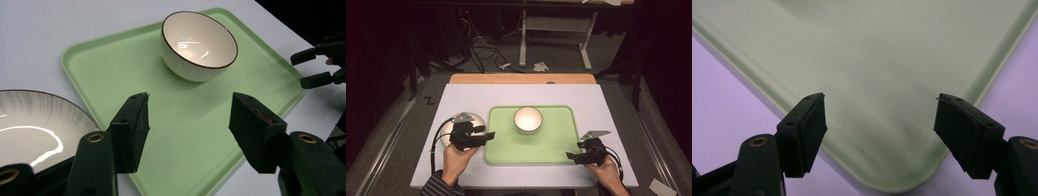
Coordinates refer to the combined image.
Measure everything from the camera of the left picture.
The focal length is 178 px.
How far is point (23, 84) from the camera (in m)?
0.22
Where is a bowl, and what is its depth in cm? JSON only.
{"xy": [200, 38], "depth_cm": 30.0}
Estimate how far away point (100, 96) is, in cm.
23.5
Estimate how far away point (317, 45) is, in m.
0.33
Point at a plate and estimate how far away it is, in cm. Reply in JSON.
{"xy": [36, 122], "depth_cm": 19.2}
